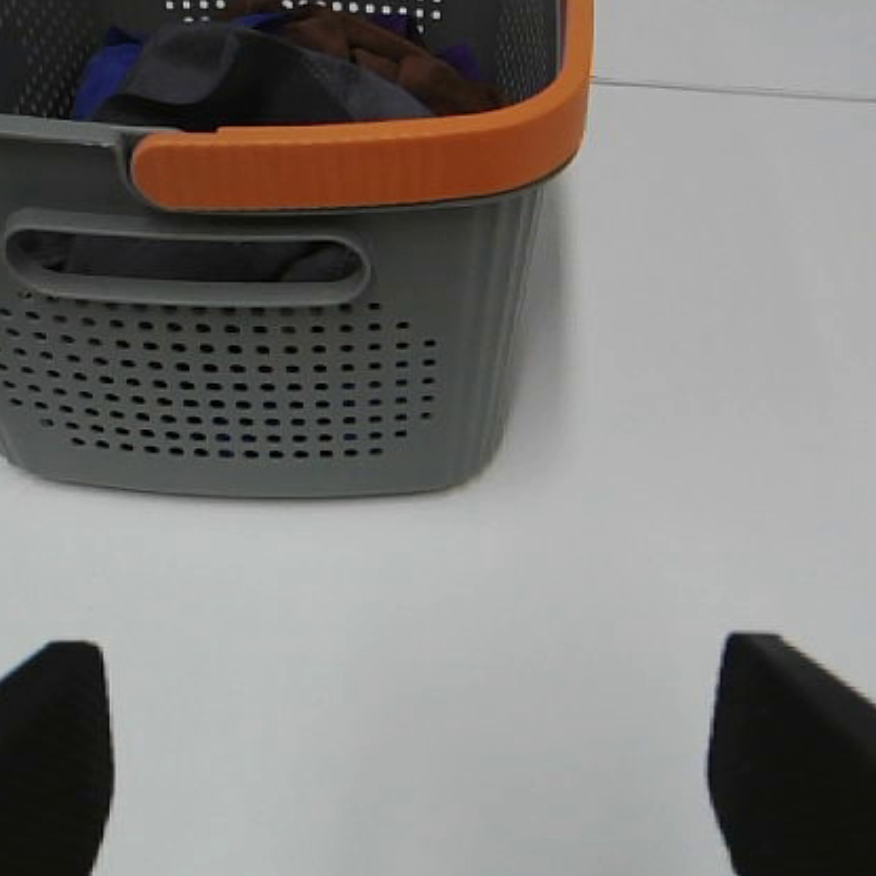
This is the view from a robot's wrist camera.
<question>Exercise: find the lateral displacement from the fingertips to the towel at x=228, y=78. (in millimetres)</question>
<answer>Left by 80 millimetres</answer>
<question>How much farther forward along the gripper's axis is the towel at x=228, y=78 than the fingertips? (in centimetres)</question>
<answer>43 centimetres</answer>
